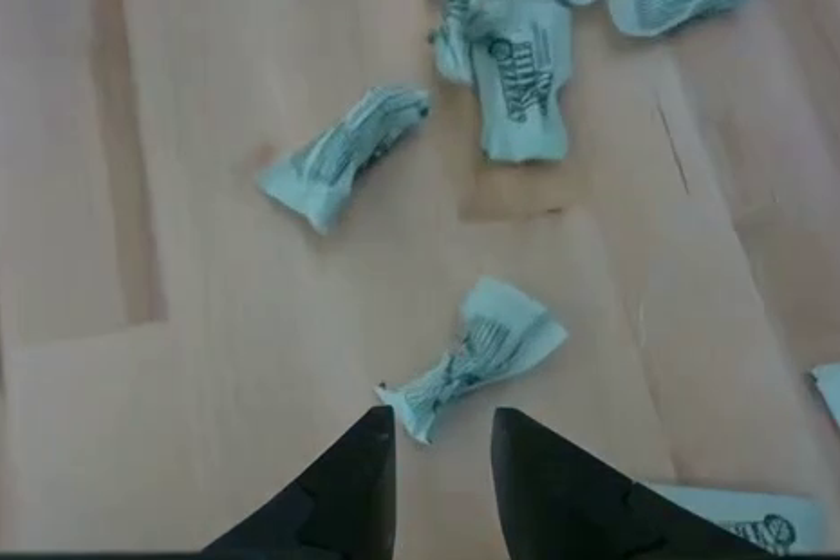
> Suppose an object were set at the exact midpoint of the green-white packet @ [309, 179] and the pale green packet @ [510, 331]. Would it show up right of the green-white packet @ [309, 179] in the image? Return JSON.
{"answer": "yes"}
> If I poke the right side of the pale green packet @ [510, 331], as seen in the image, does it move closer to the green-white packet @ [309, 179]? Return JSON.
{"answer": "yes"}
